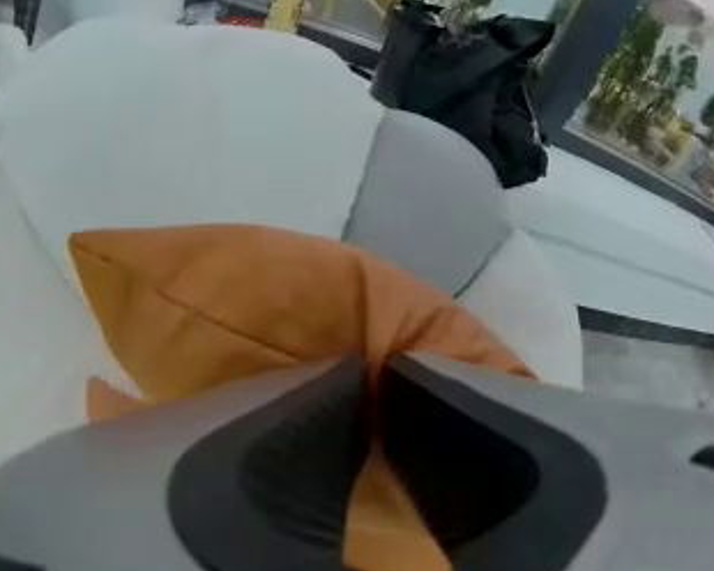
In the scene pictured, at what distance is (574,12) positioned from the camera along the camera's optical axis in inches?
22.75

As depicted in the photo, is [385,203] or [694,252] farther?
[694,252]

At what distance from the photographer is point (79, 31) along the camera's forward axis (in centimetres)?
23.7

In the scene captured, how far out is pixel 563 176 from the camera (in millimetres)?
685

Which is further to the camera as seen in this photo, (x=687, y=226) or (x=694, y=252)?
(x=687, y=226)

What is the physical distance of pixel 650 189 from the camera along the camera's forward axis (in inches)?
35.02

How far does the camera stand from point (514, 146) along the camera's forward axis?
1.510 feet

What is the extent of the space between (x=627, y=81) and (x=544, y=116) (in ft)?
1.105

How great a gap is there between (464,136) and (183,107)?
0.379 meters

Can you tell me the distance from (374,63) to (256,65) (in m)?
0.479

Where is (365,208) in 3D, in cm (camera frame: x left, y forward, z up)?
(-1.0, 44.6, 10.0)

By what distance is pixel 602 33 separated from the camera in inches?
21.07

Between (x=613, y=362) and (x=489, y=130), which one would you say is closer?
(x=489, y=130)

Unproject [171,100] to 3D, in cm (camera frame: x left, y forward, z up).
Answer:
(19.6, 30.0, 18.0)

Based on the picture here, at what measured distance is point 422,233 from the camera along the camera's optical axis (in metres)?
0.455

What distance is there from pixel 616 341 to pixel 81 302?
53.47 inches

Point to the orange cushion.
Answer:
[242,298]

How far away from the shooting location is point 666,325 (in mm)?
1006
